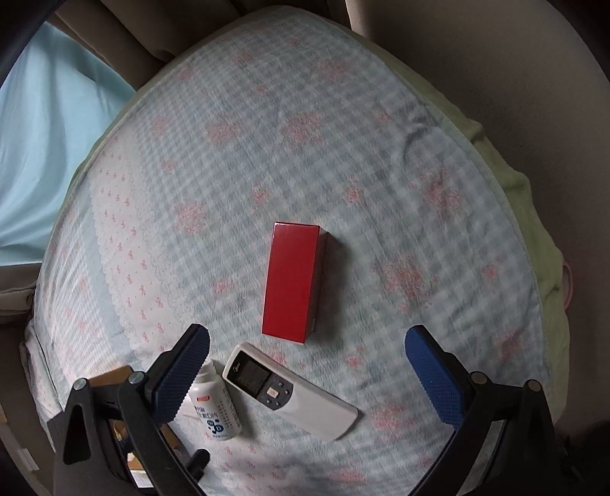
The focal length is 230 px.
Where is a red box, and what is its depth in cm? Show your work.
Location: (297, 245)
Endpoints: (286, 339), (301, 224)
Apparent span = sqrt((301 - 286)**2 + (339 - 224)**2) = 116 px
True span ~ 10.5 cm
Distance from the camera = focal length * true span / apparent span = 230 * 10.5 / 116 = 20.8 cm
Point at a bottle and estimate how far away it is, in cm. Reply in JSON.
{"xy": [208, 393], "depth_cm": 22.6}
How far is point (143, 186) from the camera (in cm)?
29.6
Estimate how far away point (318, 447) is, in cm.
22.9
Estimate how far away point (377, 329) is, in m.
0.221
